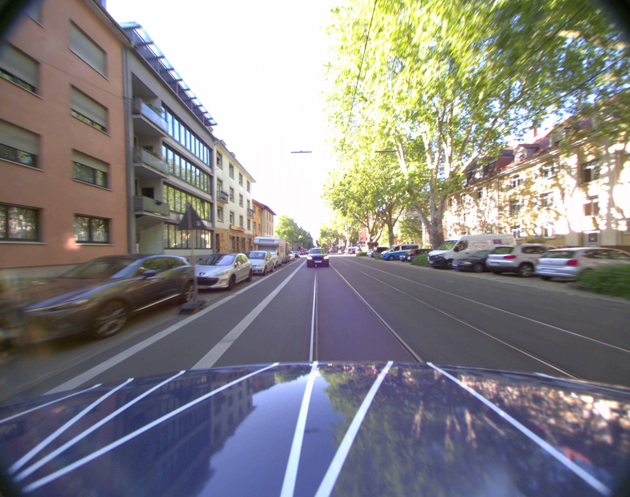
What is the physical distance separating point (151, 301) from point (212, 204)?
20.0 m

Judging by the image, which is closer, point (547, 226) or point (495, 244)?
point (495, 244)

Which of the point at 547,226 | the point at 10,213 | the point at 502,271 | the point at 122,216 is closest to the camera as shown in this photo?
the point at 10,213

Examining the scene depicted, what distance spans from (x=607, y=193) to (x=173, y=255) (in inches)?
1320

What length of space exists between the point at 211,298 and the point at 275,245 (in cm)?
1156

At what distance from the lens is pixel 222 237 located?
25276 mm

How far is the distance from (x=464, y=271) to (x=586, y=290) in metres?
6.00

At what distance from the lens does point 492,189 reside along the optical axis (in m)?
28.0

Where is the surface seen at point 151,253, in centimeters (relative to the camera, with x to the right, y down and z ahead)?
(-1121, 18, 1508)

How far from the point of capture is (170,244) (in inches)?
666

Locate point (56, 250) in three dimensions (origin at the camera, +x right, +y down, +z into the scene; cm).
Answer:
(-1074, -1, 913)

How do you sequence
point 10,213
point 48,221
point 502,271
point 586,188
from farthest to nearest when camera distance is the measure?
1. point 586,188
2. point 502,271
3. point 48,221
4. point 10,213

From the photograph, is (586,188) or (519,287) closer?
(519,287)

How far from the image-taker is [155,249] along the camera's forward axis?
49.5 feet

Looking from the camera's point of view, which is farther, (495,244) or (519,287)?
(495,244)

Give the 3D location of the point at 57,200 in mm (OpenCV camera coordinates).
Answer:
(-10743, -2100, 9181)

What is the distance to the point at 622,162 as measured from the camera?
1628 centimetres

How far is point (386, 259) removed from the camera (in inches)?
1111

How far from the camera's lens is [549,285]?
948cm

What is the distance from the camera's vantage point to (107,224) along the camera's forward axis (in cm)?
1150

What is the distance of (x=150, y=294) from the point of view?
512 centimetres

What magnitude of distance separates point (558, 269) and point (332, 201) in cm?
2757

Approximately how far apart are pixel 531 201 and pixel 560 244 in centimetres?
535
